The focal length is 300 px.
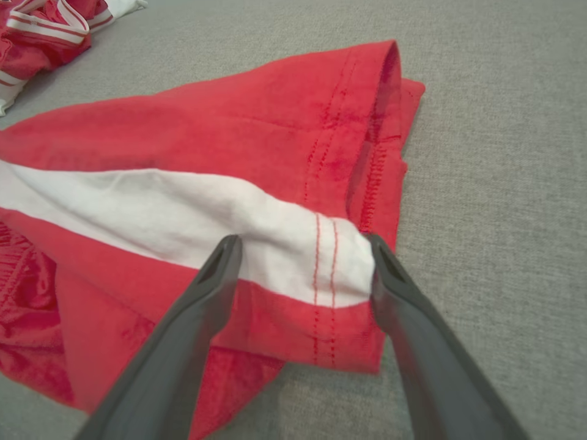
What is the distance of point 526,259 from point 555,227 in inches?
0.81

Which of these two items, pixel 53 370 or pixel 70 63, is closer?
pixel 53 370

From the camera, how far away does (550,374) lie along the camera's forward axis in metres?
0.101

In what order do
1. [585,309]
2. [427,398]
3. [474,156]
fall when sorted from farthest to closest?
1. [474,156]
2. [585,309]
3. [427,398]

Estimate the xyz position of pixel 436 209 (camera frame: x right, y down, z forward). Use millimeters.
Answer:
(65, -5, 137)

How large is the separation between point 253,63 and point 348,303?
208 millimetres

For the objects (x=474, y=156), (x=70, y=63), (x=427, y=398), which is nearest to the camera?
(x=427, y=398)

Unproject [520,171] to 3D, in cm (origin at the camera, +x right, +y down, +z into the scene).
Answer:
(10.5, -2.3, 13.9)

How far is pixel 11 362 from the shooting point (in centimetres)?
12.2

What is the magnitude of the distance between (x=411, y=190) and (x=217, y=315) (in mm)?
106

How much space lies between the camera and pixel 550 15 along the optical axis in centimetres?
20.0

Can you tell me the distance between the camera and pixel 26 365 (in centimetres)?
12.5

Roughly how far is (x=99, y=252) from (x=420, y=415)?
0.125 metres

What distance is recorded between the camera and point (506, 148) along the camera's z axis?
14.6 centimetres

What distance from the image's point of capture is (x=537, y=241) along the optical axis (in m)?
0.122

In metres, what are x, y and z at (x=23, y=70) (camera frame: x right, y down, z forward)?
(-0.267, -0.148, 0.280)

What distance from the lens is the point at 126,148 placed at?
0.129 m

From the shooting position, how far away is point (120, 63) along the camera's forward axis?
0.288m

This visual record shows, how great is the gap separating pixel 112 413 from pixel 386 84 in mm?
154

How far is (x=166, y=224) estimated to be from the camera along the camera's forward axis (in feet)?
0.378

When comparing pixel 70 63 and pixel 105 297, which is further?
pixel 70 63

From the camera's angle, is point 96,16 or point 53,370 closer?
point 53,370

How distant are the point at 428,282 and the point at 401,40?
7.02 inches
